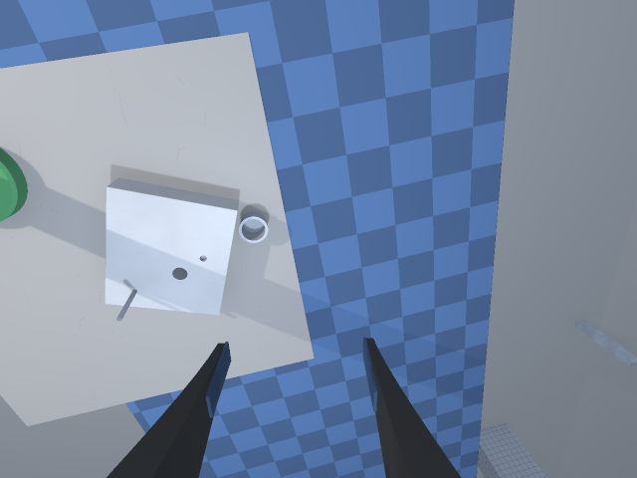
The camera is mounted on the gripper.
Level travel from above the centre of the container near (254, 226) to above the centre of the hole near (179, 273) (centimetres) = 10 centimeters
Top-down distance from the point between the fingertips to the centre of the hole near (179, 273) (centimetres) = 15 centimeters
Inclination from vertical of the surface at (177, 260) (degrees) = 90 deg
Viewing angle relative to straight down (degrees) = 28 deg
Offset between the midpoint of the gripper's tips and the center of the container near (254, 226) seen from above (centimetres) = 7 centimeters
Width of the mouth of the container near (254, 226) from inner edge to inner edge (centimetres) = 3 centimeters
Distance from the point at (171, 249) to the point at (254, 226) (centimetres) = 10 centimeters
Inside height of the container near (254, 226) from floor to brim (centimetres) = 2 centimeters
